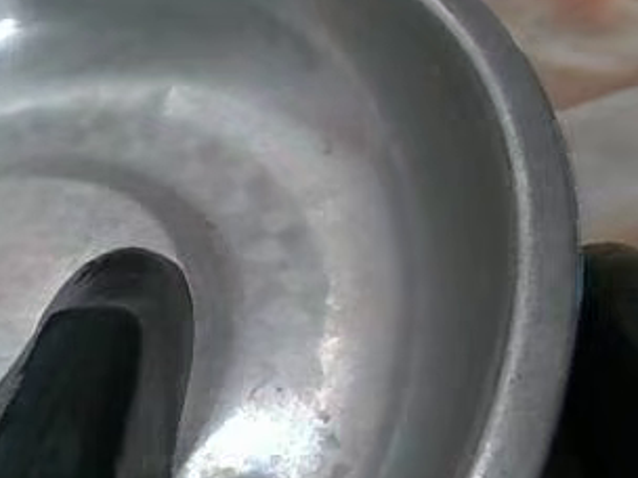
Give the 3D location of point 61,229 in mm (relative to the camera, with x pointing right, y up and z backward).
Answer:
(-50, 2, -162)

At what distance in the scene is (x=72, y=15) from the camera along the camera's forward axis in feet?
0.580

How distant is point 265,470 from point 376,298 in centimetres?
3.0

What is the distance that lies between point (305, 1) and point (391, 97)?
0.027m

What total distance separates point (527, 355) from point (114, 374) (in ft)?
0.125

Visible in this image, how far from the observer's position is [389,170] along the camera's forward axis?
0.133 meters

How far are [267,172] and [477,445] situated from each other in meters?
0.083

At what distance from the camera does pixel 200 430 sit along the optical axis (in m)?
0.123

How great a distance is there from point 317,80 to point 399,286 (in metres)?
0.044

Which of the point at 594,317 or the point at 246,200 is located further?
the point at 246,200

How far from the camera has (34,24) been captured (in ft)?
0.593

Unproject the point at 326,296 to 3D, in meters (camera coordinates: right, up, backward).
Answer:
(0.001, -0.009, -0.131)

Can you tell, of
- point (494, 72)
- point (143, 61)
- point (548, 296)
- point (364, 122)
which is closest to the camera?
point (548, 296)

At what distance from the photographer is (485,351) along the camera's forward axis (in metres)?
0.095

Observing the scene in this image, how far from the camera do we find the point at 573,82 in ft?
0.527

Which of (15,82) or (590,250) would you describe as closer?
(590,250)

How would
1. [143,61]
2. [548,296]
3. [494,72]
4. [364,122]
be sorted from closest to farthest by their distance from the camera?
[548,296] < [494,72] < [364,122] < [143,61]

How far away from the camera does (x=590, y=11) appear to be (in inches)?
6.88

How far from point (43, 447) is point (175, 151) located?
108 mm

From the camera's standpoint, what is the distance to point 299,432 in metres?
0.117

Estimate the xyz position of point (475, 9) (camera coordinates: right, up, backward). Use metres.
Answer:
(0.022, 0.032, -0.122)

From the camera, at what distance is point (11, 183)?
0.569 feet

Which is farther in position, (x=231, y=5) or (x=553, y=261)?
(x=231, y=5)
